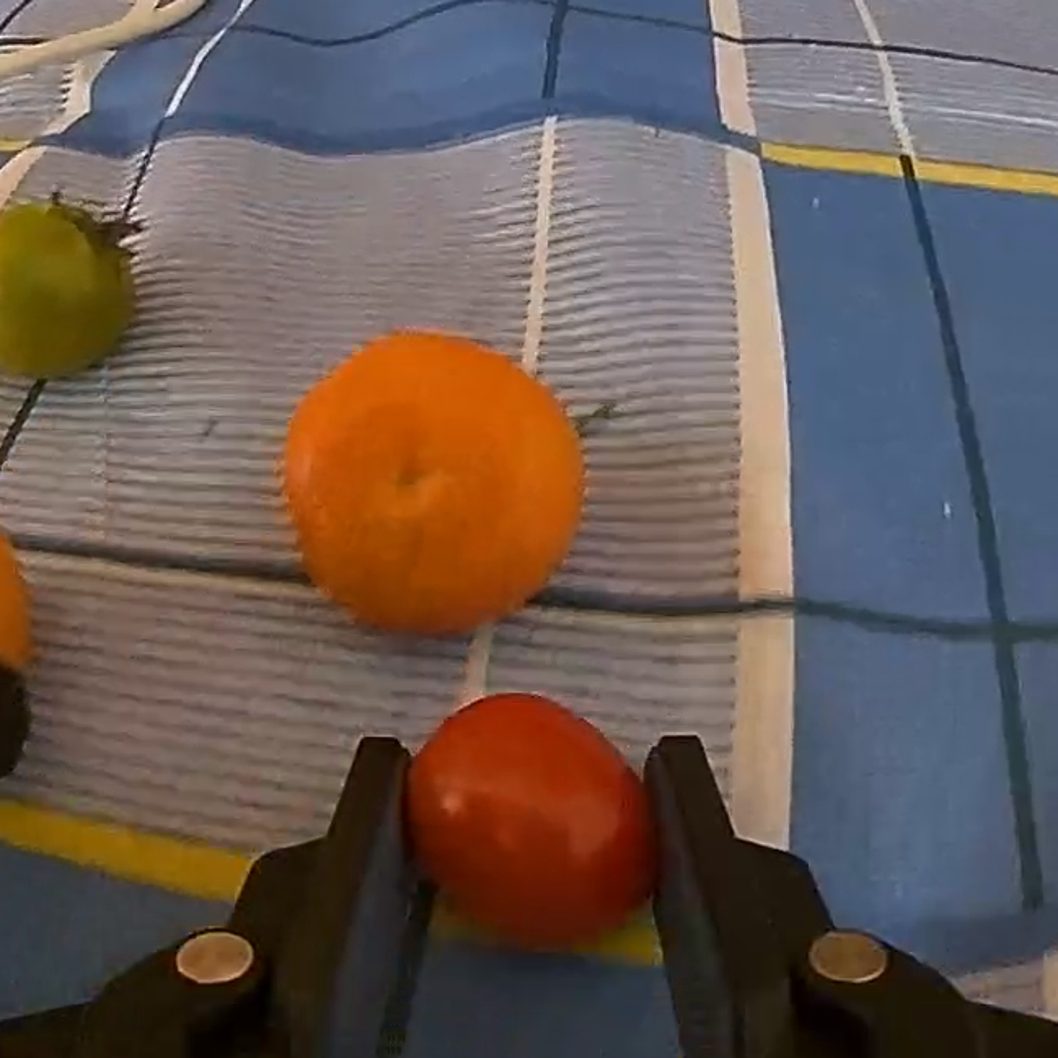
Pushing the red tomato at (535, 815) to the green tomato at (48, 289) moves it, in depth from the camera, farther
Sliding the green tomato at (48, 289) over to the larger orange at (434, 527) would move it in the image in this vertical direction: down.
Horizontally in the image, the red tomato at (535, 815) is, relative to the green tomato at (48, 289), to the right.
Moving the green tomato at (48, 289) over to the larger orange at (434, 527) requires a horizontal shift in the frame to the right.
